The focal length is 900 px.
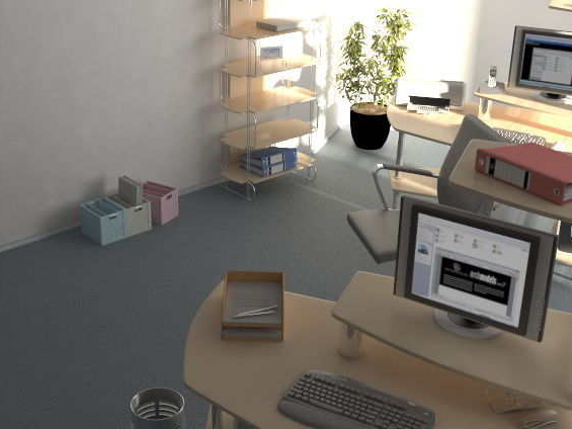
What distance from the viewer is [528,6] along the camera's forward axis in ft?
22.3

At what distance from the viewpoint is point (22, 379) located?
4.21 m

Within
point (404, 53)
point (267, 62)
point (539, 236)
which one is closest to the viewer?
point (539, 236)

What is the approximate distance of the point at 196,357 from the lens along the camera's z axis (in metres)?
3.13

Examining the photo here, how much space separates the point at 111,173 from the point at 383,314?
3.08m

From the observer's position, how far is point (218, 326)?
10.9 feet

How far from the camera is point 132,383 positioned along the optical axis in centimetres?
421

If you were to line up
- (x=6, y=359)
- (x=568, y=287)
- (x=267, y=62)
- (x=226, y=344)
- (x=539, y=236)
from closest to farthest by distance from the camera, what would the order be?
(x=539, y=236) → (x=226, y=344) → (x=6, y=359) → (x=568, y=287) → (x=267, y=62)

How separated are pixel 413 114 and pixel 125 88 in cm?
182

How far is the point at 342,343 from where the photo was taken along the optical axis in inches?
124

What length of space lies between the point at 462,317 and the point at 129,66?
3.26 m

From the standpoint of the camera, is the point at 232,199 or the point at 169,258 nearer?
the point at 169,258

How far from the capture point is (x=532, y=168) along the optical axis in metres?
2.63

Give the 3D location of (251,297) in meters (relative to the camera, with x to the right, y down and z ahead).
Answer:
(-0.13, 0.31, 3.37)

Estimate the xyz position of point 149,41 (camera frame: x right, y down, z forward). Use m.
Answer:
(-0.87, -1.10, 5.63)

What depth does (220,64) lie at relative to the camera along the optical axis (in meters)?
6.09

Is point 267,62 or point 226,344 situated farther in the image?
point 267,62

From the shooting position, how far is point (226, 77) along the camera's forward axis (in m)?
6.17

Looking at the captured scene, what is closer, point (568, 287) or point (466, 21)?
point (568, 287)

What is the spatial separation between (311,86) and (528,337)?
359cm

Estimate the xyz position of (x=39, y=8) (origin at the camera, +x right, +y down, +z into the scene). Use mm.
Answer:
(-1407, -1178, 5044)

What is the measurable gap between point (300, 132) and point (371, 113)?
888 mm

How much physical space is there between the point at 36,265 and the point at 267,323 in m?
2.45
